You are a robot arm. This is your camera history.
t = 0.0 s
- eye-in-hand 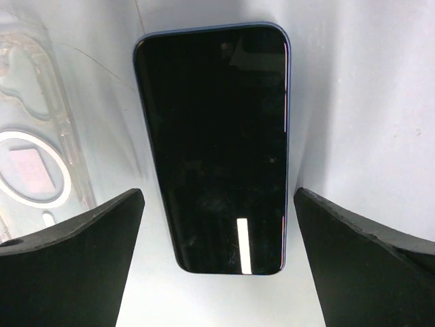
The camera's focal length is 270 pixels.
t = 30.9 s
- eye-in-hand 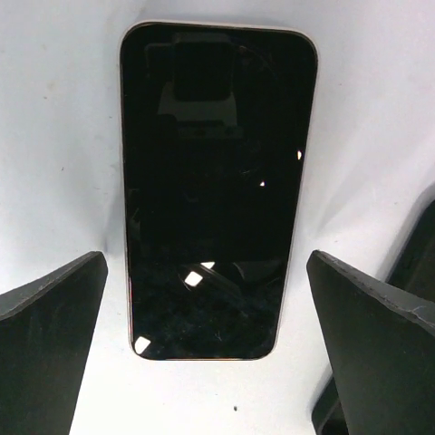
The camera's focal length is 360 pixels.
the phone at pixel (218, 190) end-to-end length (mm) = 146
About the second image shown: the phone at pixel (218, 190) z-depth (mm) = 144
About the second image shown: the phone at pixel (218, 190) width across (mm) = 71
